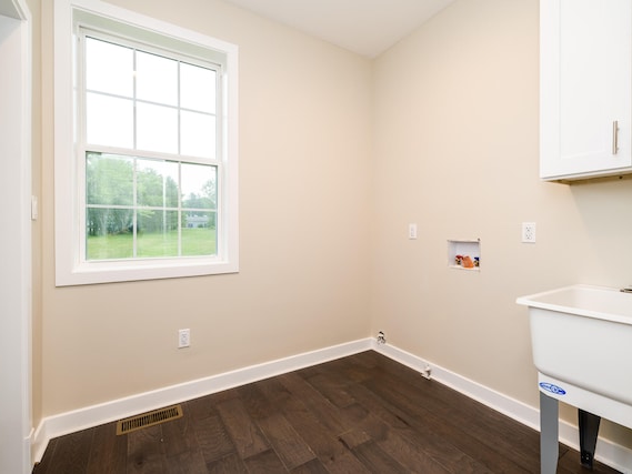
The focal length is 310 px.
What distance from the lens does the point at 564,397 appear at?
1.24m

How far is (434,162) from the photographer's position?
2.34m

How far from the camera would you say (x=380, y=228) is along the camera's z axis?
9.29 feet

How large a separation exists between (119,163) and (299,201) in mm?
1273

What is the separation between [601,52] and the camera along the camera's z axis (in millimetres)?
1322

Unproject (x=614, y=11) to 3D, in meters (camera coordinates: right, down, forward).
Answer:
(1.20, -0.91, 1.28)

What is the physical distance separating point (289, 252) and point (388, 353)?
4.20 feet

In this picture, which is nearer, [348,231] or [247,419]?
[247,419]

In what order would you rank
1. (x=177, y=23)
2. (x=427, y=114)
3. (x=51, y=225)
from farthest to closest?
(x=427, y=114) > (x=177, y=23) > (x=51, y=225)

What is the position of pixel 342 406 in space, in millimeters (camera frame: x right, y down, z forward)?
(167, 1089, 1966)

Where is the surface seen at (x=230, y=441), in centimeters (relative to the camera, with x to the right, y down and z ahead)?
(-46, 110, 163)

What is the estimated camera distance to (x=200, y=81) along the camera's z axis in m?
2.19

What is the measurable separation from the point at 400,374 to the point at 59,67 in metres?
2.98

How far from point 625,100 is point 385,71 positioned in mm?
1871

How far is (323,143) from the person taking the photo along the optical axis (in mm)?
2606

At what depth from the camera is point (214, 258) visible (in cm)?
222

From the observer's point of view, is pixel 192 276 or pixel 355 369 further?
pixel 355 369

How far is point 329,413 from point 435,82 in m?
2.43

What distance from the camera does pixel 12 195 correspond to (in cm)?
125

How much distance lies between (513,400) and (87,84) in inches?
127

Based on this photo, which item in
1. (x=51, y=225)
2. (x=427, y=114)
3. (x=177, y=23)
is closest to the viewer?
(x=51, y=225)

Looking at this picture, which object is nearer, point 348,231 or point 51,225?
point 51,225

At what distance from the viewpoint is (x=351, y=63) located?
2.77m
